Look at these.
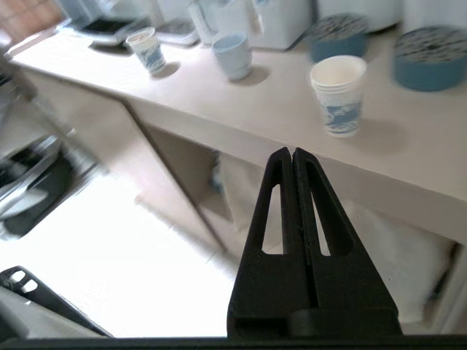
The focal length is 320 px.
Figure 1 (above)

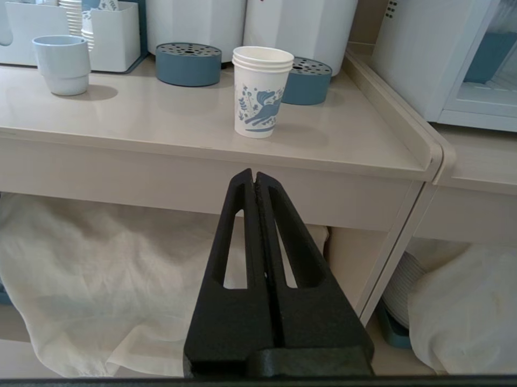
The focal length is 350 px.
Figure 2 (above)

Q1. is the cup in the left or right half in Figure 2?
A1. left

